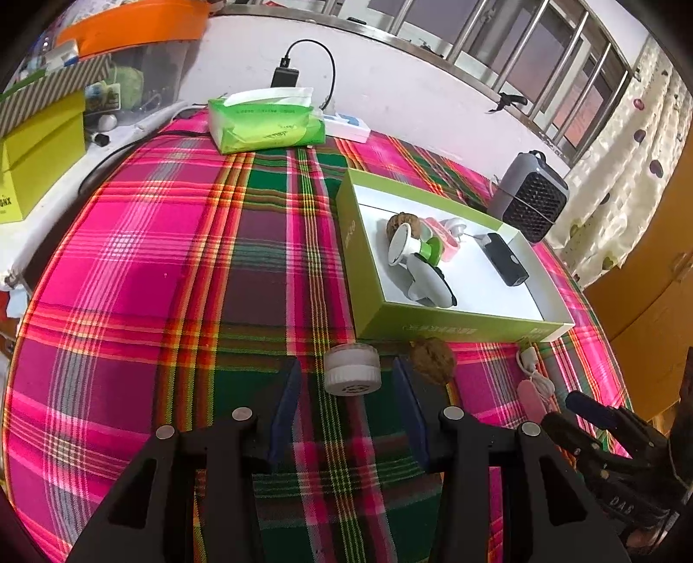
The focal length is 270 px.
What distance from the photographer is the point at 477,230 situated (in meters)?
0.283

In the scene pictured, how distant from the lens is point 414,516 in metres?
0.097

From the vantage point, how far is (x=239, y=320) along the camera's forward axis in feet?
0.446

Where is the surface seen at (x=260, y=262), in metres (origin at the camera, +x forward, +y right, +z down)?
(0.166, -0.055, -0.021)

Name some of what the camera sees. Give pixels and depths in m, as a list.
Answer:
- green box [433, 323]: 0.146 m
- plaid table [173, 269]: 0.139 m
- brown walnut [433, 360]: 0.135 m

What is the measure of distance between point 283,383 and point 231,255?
10.3cm

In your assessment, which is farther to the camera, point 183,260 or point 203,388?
point 183,260

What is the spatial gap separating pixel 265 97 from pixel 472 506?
35.3cm

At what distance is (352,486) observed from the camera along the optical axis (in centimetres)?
10.2

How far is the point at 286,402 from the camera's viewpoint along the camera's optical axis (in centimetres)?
8.7

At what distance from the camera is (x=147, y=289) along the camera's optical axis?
0.124 metres

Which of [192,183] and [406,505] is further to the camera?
[192,183]

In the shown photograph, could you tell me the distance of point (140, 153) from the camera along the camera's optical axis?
0.197m

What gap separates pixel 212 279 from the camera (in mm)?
145

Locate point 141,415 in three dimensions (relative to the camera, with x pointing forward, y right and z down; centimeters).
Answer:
(8.6, -9.4, 5.6)

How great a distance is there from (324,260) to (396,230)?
0.060 meters

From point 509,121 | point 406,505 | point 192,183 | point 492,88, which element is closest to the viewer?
point 406,505

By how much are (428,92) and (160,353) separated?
62.2 cm
